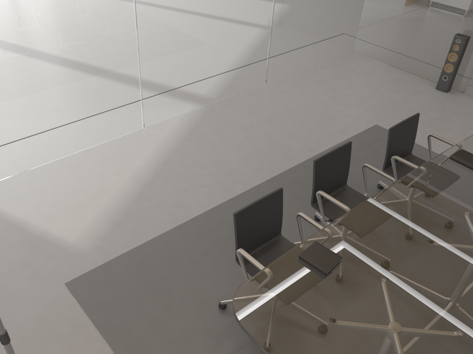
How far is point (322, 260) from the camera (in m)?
2.59
